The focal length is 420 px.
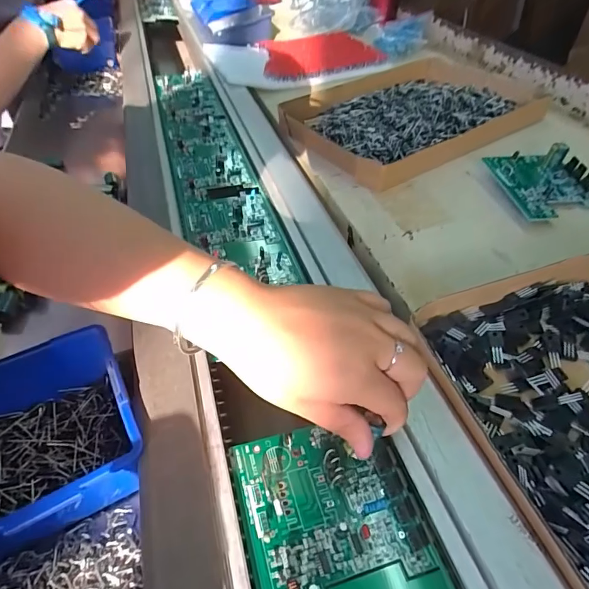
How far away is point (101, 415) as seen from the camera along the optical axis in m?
0.305

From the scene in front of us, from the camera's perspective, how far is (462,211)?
0.446 m

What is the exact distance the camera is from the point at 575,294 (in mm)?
326

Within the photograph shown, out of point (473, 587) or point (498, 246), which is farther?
point (498, 246)

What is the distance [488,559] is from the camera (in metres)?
0.208

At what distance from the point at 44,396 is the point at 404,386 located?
0.260 m

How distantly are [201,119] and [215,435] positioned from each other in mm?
510

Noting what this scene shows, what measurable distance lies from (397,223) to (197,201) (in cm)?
21.7

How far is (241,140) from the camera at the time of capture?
0.597 m

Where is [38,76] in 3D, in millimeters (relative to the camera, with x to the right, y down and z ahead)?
(-519, -442, 848)

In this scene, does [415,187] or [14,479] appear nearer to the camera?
[14,479]

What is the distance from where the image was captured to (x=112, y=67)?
947 mm

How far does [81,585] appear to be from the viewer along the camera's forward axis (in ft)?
0.791

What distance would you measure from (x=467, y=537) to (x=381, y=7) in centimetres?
105.0

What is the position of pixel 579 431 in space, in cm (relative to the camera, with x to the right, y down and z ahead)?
(18.1, 8.7, 26.5)

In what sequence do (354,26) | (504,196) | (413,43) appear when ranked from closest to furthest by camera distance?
(504,196)
(413,43)
(354,26)

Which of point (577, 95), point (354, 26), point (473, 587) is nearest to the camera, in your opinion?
point (473, 587)

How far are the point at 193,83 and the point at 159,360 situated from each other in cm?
61.7

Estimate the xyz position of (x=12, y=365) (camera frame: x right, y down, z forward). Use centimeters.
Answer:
(-19.7, 5.0, 29.2)

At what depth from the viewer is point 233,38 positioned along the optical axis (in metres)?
0.893

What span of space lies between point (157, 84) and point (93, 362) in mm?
597

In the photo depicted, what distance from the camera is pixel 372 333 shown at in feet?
0.721

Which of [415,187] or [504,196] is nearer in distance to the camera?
[504,196]
